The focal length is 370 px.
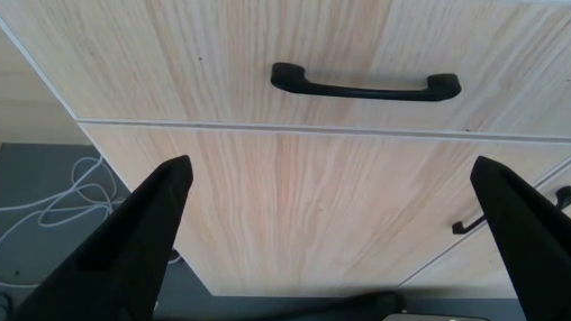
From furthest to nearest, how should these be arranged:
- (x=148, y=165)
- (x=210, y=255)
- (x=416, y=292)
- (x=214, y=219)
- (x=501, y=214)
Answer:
(x=416, y=292)
(x=210, y=255)
(x=214, y=219)
(x=148, y=165)
(x=501, y=214)

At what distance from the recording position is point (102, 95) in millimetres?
275

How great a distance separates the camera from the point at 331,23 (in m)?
0.21

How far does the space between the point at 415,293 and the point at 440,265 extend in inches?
9.78

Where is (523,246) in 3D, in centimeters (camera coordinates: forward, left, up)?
(9.3, -6.3, -2.3)

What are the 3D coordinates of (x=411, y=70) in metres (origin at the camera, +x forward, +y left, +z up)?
(0.244, -0.084, 0.060)

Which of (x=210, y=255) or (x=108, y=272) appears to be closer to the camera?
(x=108, y=272)

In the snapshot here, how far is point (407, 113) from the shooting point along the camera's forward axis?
0.930ft

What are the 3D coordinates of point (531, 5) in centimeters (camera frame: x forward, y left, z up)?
(19.4, -13.1, 8.3)

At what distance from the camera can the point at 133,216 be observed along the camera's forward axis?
0.314 ft

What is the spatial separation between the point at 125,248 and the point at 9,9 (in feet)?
0.65

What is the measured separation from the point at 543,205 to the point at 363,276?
2.179 feet

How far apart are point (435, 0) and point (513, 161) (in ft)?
0.70

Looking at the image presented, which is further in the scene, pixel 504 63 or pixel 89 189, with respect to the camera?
pixel 89 189

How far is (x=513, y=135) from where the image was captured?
300 millimetres

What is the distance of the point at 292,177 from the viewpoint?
1.221 feet

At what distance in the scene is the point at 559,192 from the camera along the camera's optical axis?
0.39m

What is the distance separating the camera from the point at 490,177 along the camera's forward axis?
0.11 metres

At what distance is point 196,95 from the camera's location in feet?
0.90

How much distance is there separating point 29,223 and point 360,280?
0.83m

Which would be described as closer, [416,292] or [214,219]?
[214,219]

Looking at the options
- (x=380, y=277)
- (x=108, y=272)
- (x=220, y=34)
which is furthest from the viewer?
(x=380, y=277)
